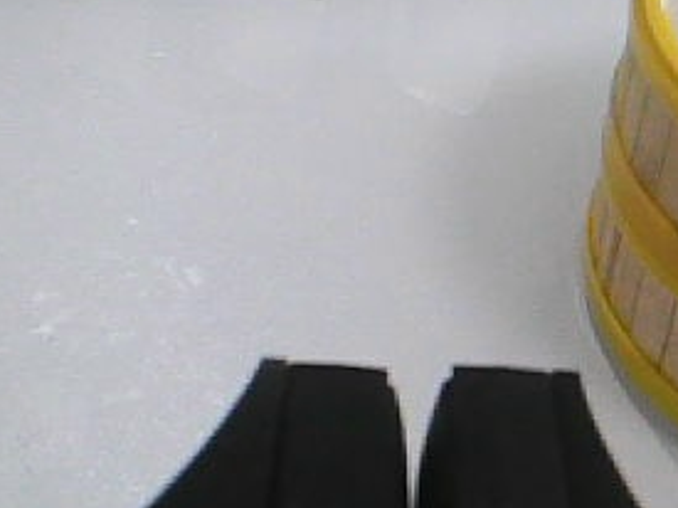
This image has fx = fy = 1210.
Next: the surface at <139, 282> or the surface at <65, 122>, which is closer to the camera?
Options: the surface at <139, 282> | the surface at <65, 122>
the surface at <139, 282>
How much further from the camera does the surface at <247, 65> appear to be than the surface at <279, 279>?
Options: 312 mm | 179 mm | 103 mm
103 mm
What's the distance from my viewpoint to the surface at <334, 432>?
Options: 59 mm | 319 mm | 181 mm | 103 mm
103 mm
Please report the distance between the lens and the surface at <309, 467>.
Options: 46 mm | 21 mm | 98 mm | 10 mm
98 mm
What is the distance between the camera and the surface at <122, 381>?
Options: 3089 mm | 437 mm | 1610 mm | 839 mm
437 mm
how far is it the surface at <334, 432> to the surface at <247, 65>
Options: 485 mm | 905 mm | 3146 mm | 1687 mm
485 mm
